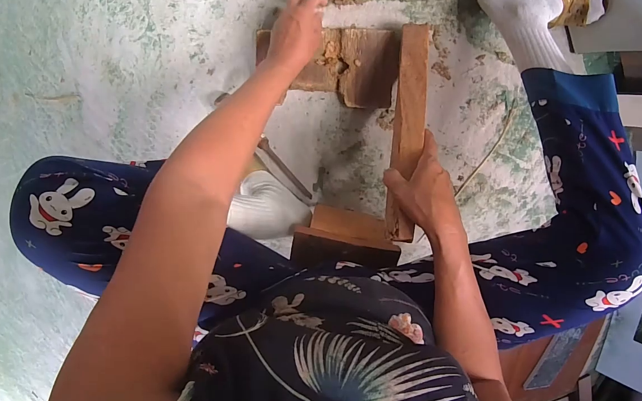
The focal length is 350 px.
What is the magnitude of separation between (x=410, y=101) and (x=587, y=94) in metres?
0.236

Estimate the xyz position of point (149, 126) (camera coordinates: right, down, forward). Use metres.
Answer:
(-0.319, -0.134, 0.578)

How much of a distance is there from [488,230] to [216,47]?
595 millimetres

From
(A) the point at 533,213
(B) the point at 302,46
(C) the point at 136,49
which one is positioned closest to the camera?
(B) the point at 302,46

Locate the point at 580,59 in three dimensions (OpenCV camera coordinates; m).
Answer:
(0.471, -0.254, 0.464)

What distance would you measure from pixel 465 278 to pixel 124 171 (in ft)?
1.269

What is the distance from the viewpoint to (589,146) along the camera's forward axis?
0.306 metres

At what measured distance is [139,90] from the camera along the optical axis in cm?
55.0

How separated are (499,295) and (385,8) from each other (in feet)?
1.460

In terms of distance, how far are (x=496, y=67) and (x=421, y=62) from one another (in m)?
0.170

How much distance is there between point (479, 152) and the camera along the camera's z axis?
563mm

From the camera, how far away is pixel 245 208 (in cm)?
47.0

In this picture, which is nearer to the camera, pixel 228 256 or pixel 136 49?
pixel 228 256

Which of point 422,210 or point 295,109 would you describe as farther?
point 295,109

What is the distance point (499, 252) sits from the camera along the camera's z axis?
38.0 cm

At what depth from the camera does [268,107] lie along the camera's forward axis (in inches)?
15.16

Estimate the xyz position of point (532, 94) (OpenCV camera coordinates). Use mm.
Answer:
(276, -136, 379)

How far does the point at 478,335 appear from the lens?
345 mm

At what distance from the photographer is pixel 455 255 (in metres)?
0.355

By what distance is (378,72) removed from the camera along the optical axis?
513 mm

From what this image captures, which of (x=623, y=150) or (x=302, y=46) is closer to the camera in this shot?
(x=623, y=150)

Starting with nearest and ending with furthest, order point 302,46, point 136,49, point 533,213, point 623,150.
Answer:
point 623,150
point 302,46
point 136,49
point 533,213

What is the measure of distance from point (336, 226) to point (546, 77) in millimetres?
379
